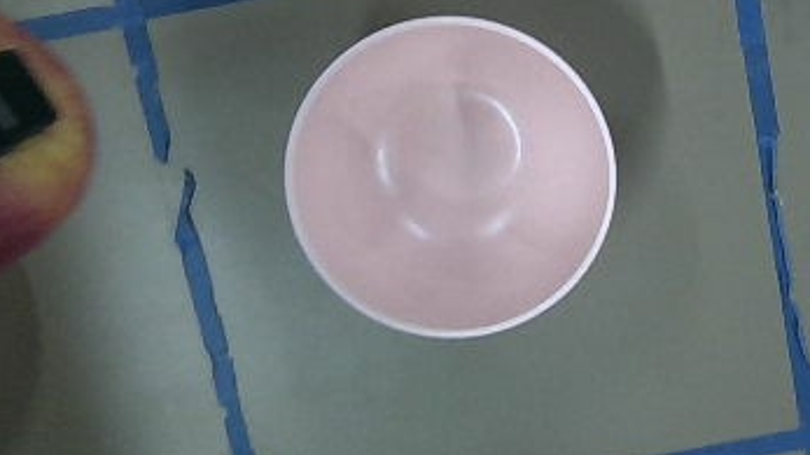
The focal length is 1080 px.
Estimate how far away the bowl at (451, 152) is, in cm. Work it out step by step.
Real size ≈ 13.4 cm
Edges: (285, 177), (615, 177)
Size in pixels = 615 - 285 = 330 px
Distance = focal length × real size / size in pixels = 1080 × 13.4 / 330 = 43.9 cm
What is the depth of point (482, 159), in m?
0.484
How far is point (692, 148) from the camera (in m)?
0.488
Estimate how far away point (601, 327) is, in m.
0.503
